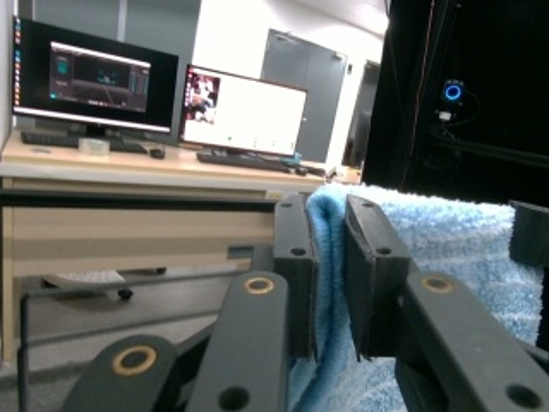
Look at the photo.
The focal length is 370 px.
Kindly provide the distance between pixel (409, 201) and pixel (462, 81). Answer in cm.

155.3 centimetres

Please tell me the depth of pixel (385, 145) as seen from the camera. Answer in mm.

1504 millimetres

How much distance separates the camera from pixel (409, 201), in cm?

13.1 centimetres

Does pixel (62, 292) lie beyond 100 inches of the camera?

no

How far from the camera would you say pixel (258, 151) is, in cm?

190.3 centimetres

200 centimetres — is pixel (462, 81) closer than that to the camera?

yes

